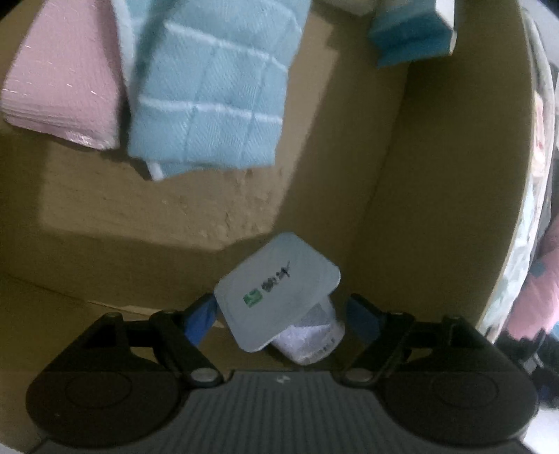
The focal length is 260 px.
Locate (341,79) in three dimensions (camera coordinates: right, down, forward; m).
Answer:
(0.040, -0.109, 0.149)

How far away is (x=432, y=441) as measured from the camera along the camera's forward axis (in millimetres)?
35

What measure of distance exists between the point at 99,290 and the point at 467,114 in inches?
10.79

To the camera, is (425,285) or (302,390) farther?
(425,285)

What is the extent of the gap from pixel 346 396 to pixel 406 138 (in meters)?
0.182

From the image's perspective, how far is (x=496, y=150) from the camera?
11.0 centimetres

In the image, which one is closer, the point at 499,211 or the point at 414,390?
the point at 414,390

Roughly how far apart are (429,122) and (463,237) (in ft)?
0.295

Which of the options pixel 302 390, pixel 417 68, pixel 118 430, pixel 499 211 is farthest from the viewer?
pixel 417 68

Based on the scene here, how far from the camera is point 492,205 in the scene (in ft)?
0.365

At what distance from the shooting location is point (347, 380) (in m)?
0.060

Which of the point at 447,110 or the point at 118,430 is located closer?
the point at 118,430

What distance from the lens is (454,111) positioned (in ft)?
0.450

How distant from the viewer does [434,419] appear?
4.0 cm

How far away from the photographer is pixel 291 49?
102mm

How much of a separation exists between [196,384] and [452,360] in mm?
72

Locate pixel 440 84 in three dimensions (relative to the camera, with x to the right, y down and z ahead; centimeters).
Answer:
(12.1, -11.9, 14.7)

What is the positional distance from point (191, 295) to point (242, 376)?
0.393 ft

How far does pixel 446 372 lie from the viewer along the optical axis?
2.15 inches

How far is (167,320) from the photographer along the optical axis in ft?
0.295

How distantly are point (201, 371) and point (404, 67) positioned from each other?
0.246 m

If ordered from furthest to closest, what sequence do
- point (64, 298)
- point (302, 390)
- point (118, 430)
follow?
point (64, 298) → point (302, 390) → point (118, 430)

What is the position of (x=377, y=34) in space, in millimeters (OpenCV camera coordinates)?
(69, -149, 137)
